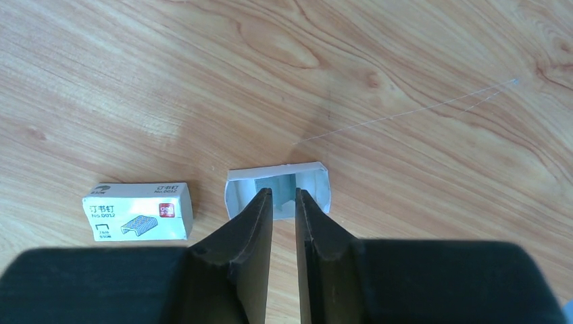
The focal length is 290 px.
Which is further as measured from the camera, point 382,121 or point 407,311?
point 382,121

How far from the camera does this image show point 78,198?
172 millimetres

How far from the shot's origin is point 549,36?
6.06 inches

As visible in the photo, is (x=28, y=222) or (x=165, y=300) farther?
(x=28, y=222)

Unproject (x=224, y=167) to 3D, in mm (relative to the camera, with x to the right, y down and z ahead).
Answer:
(-35, 4, 171)

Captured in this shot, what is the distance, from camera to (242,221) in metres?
0.097

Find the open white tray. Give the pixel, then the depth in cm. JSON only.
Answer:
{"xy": [317, 182], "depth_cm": 17.2}

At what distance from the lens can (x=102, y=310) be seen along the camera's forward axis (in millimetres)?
30

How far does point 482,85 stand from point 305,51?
0.340ft

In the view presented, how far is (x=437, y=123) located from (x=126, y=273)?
179mm

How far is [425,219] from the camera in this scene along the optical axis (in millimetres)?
199

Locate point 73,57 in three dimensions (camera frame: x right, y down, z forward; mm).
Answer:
(-103, -50, 141)

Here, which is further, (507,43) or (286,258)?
(286,258)

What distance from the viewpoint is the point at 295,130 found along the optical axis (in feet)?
0.542

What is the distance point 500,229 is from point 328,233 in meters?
0.191

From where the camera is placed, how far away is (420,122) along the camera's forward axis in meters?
0.169

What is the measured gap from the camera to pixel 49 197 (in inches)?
6.70

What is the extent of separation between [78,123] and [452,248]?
7.06 inches
